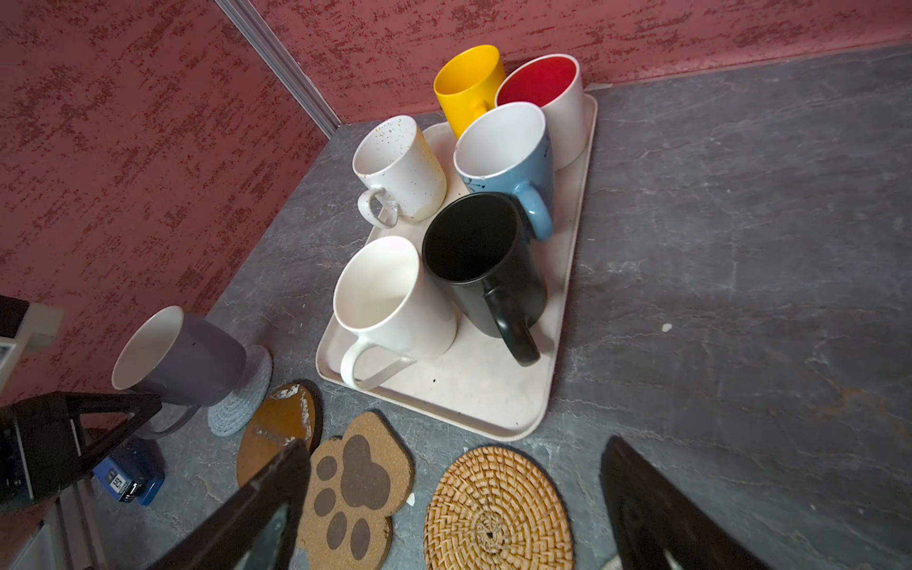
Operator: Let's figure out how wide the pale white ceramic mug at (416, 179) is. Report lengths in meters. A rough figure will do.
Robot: 0.09m
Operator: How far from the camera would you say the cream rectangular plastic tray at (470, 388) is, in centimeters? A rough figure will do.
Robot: 29cm
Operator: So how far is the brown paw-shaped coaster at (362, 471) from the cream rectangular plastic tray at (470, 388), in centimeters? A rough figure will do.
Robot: 12cm
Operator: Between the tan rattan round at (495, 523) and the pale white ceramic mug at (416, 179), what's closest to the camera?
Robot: The tan rattan round
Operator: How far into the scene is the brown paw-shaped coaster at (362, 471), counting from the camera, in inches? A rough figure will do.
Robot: 11in
